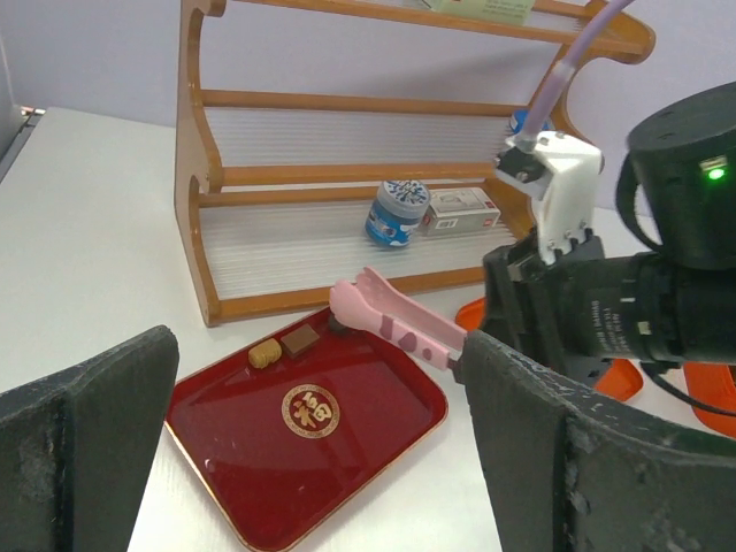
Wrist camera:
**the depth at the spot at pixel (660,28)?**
68.7 centimeters

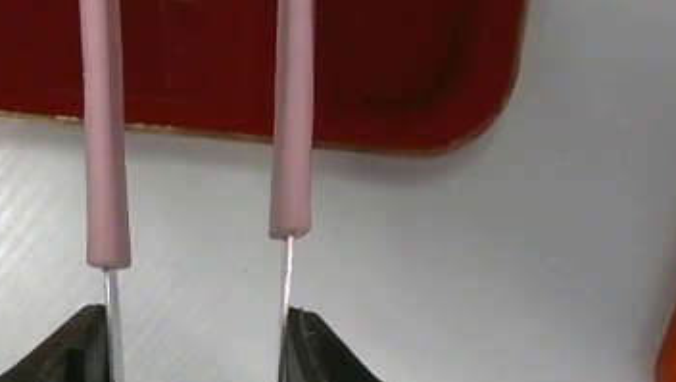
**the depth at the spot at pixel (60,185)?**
26.7 centimeters

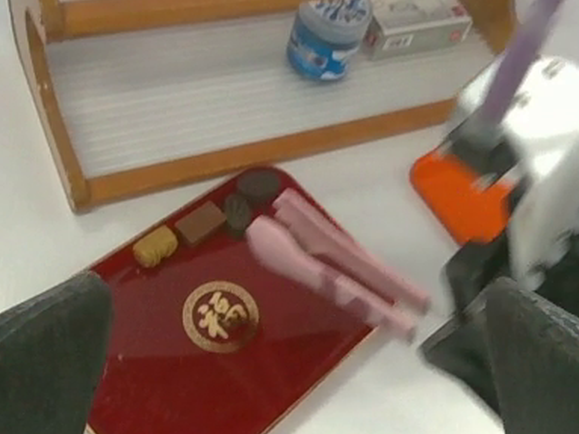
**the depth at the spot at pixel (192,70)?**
60.3 centimeters

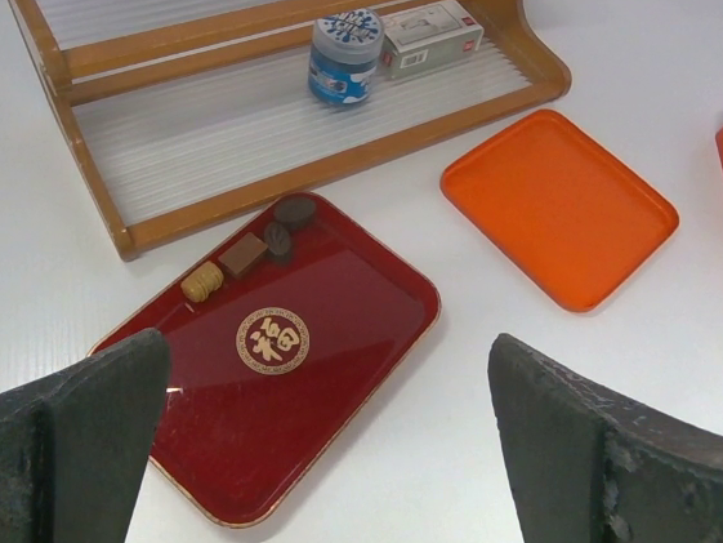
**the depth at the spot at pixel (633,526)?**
7.4 centimeters

